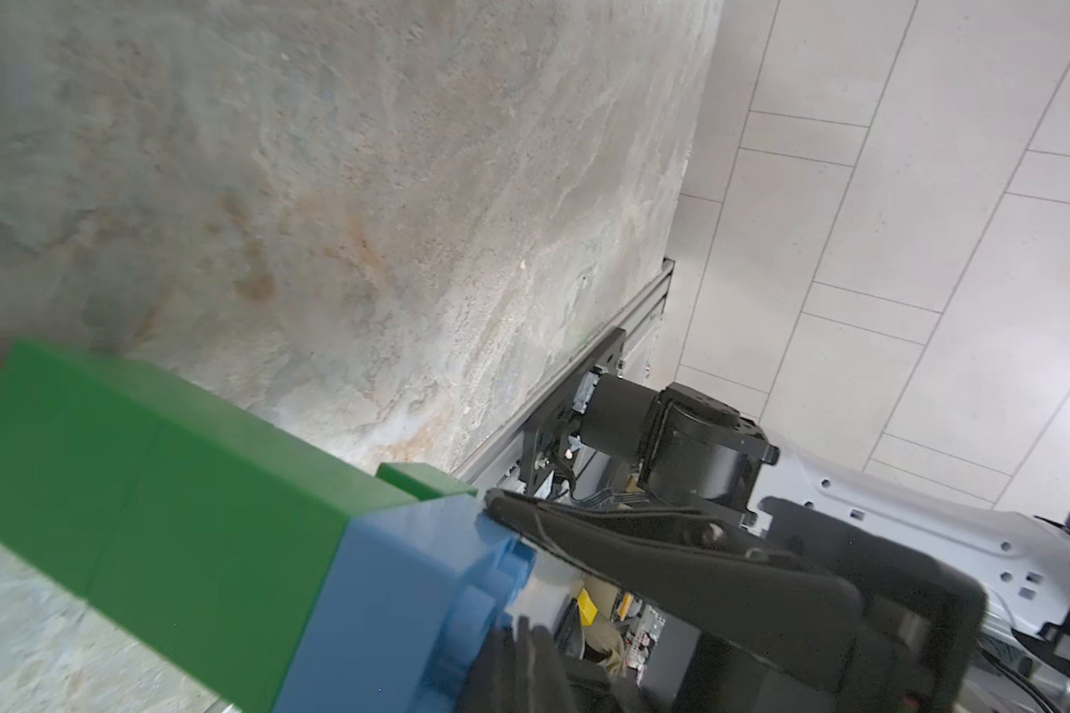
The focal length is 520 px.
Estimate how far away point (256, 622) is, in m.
0.07
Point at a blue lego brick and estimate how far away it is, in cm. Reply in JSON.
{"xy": [427, 574], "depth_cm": 7.3}
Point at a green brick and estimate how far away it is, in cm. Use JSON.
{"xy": [180, 513], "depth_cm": 7.8}
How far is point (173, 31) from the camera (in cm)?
9.6
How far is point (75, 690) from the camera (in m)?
0.12
